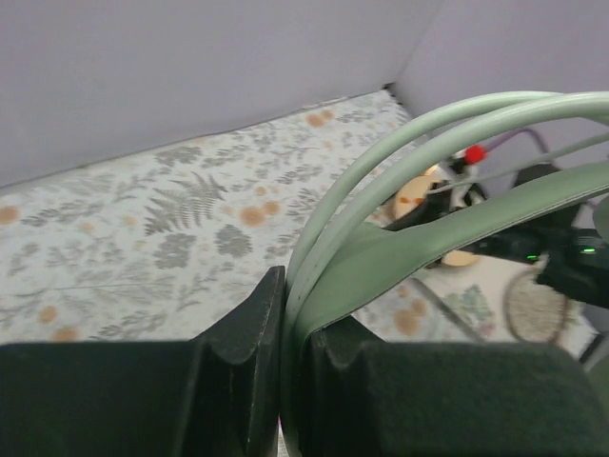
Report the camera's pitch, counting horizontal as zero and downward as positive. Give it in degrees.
55 deg.
